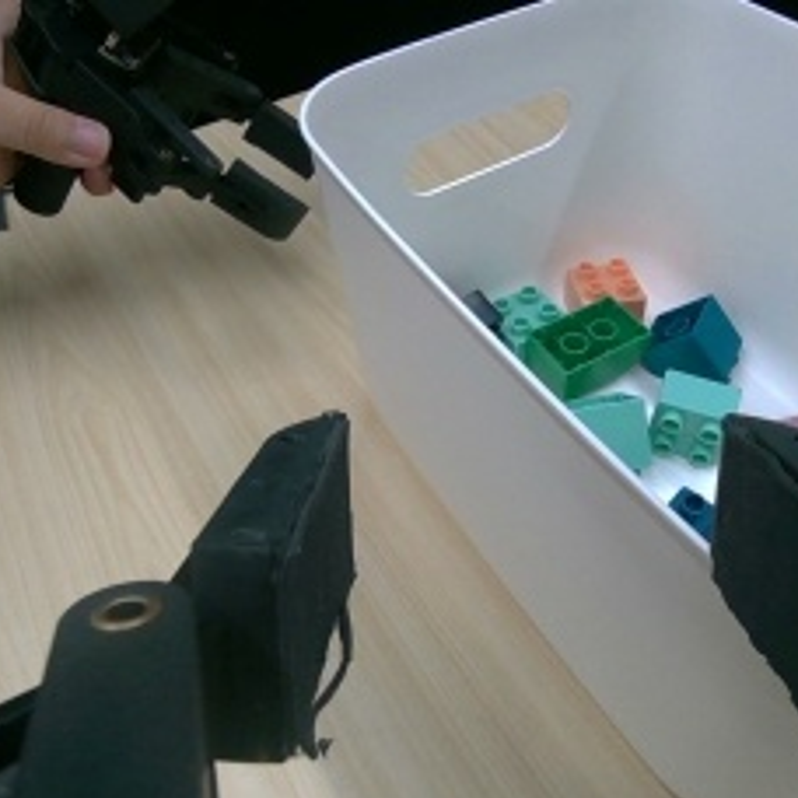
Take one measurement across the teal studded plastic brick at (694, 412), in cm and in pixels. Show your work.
True span ≈ 3.4 cm
Edge pixels: (681, 457), (704, 380)
Span in pixels = √((704 − 681)² + (457 − 380)²) = 80 px
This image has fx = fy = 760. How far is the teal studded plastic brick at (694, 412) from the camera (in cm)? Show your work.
Distance = focal length × true span / span in pixels = 760 × 3.4 / 80 = 32.3 cm
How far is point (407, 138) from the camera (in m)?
0.289
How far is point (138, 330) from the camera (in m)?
0.394
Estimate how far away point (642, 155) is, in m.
0.349
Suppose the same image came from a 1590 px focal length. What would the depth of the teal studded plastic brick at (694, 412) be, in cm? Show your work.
Distance = focal length × true span / span in pixels = 1590 × 3.4 / 80 = 67.6 cm
